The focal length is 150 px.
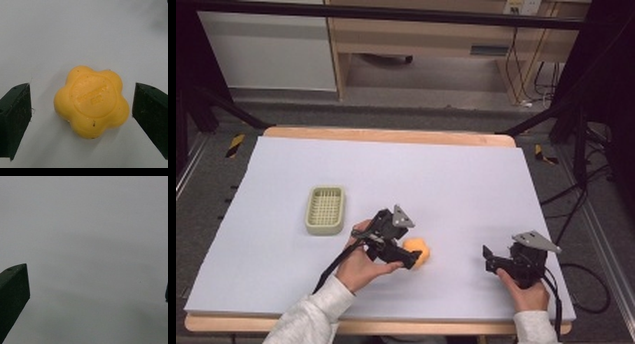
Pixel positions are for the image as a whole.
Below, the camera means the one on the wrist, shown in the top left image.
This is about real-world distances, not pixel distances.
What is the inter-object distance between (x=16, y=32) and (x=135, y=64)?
150 millimetres

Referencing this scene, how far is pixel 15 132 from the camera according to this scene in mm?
70

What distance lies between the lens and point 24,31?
0.185 meters

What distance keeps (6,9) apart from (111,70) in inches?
6.46

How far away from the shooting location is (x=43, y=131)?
5.58 inches

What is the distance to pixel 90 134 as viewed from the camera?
0.384 feet

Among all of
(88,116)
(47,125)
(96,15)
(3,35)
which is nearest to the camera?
(88,116)

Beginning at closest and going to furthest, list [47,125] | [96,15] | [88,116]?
1. [88,116]
2. [47,125]
3. [96,15]

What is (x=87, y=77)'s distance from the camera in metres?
0.130

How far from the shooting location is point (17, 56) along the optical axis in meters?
0.169

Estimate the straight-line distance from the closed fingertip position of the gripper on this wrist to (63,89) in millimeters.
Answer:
21

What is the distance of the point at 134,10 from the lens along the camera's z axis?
0.218m

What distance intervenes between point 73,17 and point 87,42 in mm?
45

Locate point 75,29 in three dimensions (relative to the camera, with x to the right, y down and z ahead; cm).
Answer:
(-1.1, -7.1, 19.4)

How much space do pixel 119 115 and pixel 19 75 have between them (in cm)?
11.1

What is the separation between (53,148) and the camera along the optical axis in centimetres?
13.7

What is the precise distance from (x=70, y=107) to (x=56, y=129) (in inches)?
1.51

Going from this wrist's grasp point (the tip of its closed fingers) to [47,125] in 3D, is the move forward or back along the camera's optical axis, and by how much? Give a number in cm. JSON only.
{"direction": "forward", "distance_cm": 3.2}

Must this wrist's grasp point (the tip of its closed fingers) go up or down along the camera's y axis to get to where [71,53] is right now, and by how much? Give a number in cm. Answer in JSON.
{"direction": "up", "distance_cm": 4.3}

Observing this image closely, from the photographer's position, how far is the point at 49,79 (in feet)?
0.535

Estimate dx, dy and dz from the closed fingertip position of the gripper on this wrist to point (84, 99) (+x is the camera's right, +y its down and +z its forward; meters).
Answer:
(0.004, 0.006, 0.009)

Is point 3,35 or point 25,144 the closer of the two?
point 25,144

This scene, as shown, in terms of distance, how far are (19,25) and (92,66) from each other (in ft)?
0.356

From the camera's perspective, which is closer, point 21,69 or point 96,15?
point 21,69

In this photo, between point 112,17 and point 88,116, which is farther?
point 112,17

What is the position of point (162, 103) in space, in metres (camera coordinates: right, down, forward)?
(0.038, 0.009, 0.078)

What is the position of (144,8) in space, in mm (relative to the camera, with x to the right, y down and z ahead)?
(83, -106, 221)
